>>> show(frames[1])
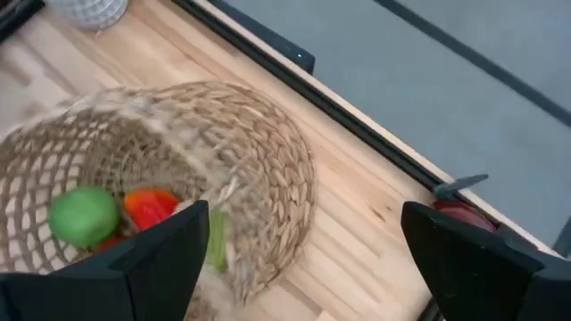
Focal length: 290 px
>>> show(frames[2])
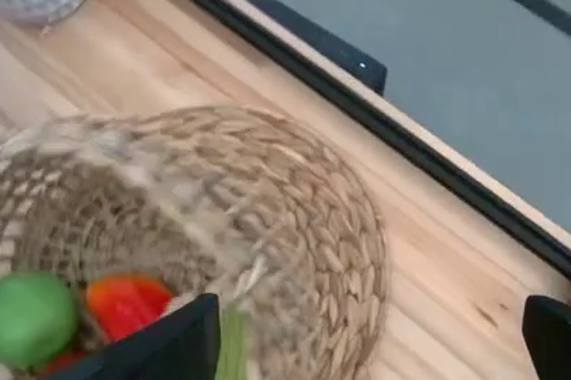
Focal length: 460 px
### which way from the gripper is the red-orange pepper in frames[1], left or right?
left

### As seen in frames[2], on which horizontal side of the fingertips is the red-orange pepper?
left

